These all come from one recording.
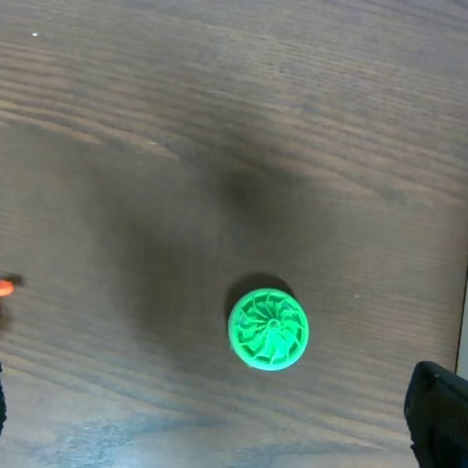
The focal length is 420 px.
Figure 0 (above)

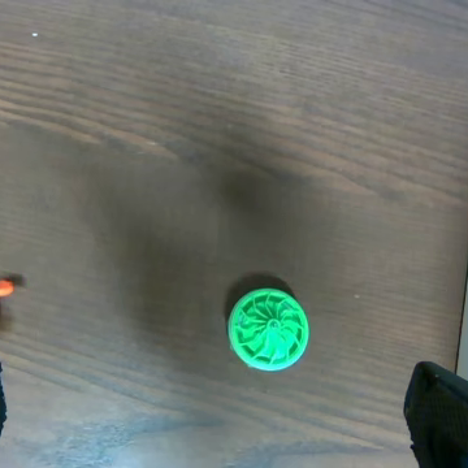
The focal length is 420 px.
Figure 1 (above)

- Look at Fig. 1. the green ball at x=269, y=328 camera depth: 26.8 cm
